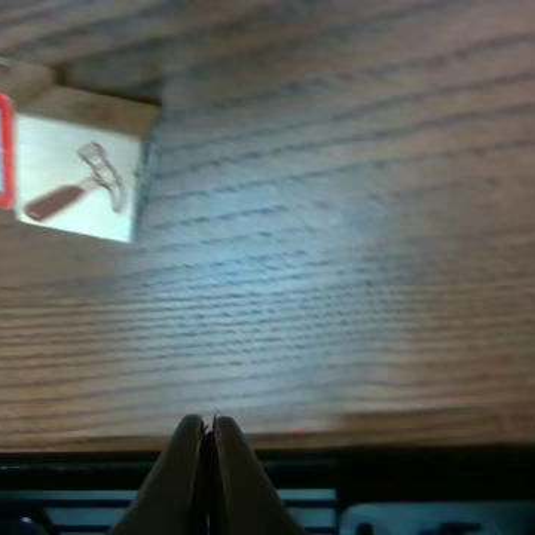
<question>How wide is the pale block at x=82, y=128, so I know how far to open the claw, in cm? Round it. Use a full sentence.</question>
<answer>The breadth of the pale block at x=82, y=128 is about 3 centimeters.</answer>
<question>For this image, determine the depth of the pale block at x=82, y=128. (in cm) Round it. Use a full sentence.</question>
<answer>The range from the camera to the pale block at x=82, y=128 is 11 centimeters.</answer>
